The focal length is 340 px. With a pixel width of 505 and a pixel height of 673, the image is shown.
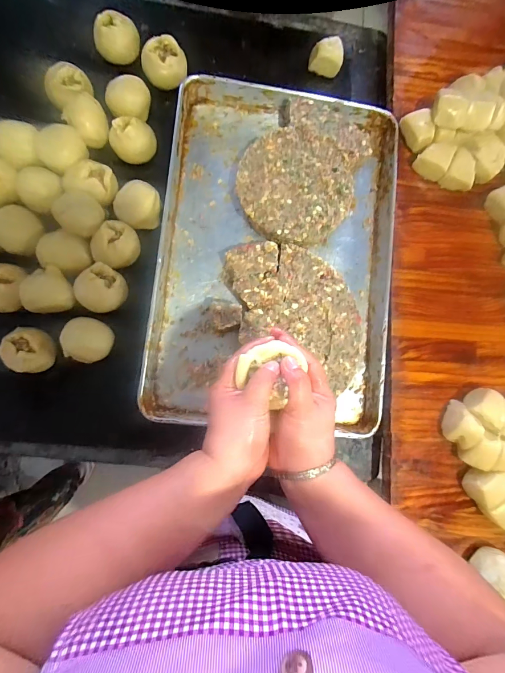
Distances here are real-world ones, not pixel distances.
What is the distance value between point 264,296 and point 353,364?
0.19 meters

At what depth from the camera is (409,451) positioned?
0.57 m

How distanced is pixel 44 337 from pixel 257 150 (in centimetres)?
48.1

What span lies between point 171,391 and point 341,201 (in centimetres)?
44.6

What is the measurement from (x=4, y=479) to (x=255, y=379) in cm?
124.2

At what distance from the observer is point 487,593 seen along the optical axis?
0.926 feet

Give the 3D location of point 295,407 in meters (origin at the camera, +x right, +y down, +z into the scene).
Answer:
(0.042, 0.069, 0.326)

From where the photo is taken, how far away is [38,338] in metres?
0.54

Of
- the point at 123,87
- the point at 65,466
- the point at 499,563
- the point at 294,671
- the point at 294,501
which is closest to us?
the point at 294,671

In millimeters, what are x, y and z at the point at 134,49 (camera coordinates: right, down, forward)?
(-212, -517, 605)

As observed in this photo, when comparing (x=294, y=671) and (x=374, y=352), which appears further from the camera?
(x=374, y=352)

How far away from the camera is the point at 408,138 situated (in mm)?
621

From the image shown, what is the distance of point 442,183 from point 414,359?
33.7 cm

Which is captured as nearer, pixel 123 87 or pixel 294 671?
pixel 294 671

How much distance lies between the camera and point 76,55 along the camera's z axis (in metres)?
0.65

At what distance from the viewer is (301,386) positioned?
329 mm

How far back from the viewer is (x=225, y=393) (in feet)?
1.11

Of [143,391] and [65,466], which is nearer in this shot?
[143,391]

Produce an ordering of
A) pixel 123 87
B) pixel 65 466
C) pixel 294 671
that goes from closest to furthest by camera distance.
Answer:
pixel 294 671 → pixel 123 87 → pixel 65 466

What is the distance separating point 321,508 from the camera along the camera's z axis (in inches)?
12.13

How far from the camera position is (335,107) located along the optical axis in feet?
2.06

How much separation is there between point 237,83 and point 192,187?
7.94 inches

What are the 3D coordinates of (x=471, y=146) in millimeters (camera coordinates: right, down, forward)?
(396, -343, 606)
